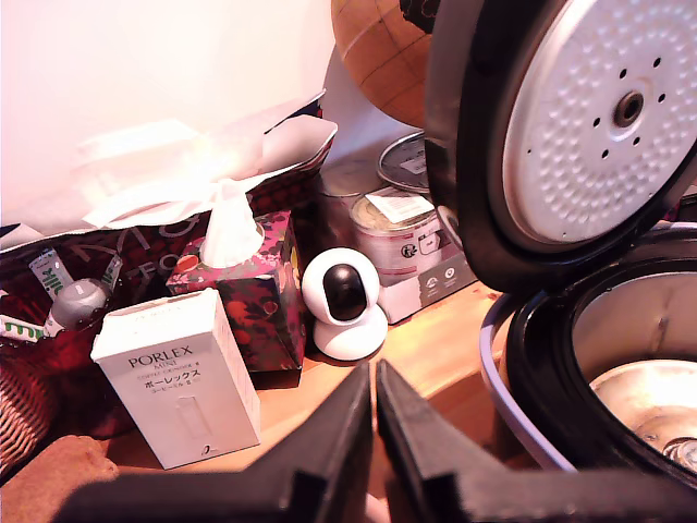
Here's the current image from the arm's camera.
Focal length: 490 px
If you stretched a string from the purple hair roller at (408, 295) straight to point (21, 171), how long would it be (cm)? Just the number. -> Purple hair roller not found
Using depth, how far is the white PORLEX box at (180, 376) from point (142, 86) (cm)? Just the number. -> 28.0
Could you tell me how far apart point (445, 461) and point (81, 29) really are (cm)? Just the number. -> 44.7
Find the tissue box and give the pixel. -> (244, 282)
